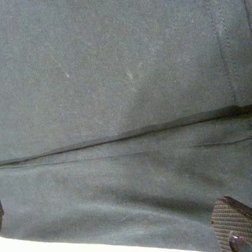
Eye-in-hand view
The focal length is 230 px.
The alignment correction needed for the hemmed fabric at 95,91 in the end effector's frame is 11 mm left and 16 mm up.
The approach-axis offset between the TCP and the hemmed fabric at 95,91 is 120 mm.
